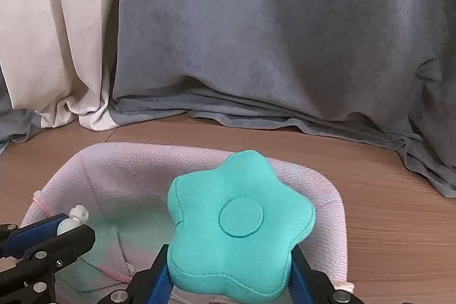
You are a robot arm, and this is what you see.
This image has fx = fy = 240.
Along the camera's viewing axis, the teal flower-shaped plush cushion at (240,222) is 109 mm out.
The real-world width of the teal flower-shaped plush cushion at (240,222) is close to 66 mm.
